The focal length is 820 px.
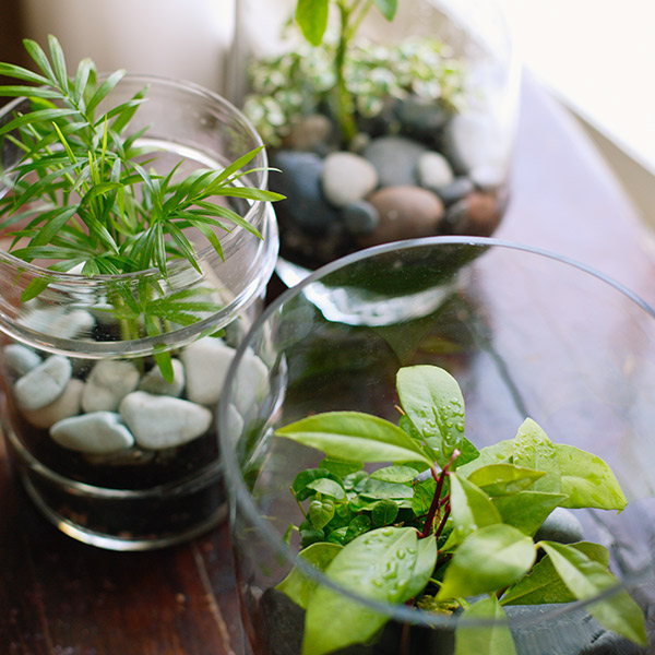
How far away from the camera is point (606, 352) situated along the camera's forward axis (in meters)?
0.51

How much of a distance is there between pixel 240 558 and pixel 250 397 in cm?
7

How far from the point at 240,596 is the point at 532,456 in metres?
0.16

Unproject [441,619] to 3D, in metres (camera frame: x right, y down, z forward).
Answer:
(0.04, 0.10, 0.28)

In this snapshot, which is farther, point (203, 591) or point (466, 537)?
point (203, 591)

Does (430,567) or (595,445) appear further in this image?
(595,445)

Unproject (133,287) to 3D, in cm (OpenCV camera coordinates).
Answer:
(-10, -2, 41)

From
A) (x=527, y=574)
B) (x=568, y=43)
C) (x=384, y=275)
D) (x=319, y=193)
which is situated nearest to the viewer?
(x=527, y=574)

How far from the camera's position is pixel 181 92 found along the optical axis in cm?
54

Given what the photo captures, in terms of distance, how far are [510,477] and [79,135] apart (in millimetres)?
295

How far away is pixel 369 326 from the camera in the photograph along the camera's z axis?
47cm

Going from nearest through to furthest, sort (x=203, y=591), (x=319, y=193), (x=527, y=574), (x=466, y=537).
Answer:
(x=466, y=537) → (x=527, y=574) → (x=203, y=591) → (x=319, y=193)

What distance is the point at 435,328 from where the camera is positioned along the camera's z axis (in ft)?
1.57

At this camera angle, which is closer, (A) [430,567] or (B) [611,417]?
(A) [430,567]

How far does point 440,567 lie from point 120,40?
54 cm

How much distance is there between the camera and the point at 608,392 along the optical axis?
1.61 ft

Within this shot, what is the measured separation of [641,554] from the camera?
437mm

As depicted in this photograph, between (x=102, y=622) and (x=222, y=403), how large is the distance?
0.83 feet

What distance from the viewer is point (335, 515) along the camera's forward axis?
390mm

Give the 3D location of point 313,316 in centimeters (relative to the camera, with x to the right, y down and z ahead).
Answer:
(-1, -1, 43)

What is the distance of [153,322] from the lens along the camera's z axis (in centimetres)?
44

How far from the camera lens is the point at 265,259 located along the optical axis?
1.64 ft

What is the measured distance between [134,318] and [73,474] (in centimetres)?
15
